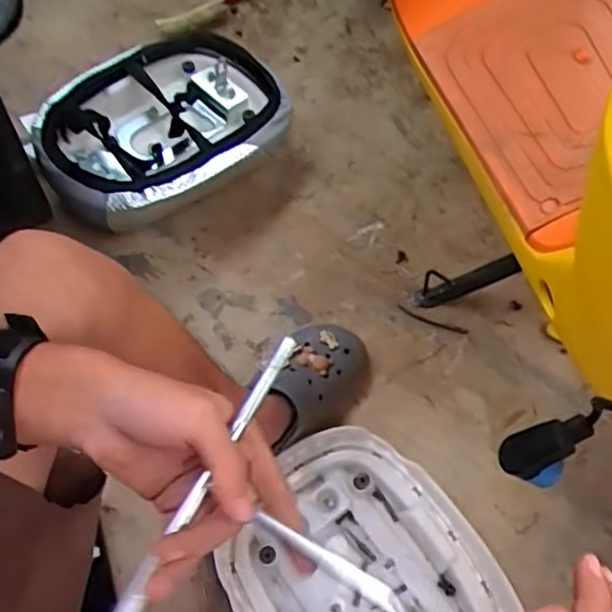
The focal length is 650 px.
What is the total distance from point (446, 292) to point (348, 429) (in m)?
0.232

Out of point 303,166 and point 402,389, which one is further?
point 303,166

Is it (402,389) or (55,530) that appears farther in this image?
(402,389)

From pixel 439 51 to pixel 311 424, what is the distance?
1.593ft

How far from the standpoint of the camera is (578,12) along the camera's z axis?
30.11 inches

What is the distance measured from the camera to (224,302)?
2.868ft

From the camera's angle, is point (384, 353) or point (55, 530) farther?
point (384, 353)

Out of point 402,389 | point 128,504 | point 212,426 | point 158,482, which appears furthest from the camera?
point 402,389

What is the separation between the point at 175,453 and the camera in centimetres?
36.0

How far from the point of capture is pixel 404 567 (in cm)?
74.6

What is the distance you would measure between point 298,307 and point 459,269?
237 mm

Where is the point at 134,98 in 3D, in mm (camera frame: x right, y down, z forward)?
(-231, -278, 869)

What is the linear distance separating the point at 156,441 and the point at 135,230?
573 millimetres

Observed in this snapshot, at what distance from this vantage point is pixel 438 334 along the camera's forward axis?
874 mm

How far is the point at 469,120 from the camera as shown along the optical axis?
76.4cm

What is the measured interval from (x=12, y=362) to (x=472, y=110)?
1.955 ft

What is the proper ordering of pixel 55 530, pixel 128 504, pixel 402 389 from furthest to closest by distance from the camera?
1. pixel 402 389
2. pixel 128 504
3. pixel 55 530

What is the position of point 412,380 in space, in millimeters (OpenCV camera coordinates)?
(140, 98, 850)

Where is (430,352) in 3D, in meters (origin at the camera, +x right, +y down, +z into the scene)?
(0.166, 0.062, 0.864)

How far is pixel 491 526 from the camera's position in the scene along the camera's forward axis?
2.565 ft

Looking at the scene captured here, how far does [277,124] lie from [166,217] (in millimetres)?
195

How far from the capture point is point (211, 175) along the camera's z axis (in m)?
0.824

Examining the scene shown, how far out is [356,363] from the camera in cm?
80.9
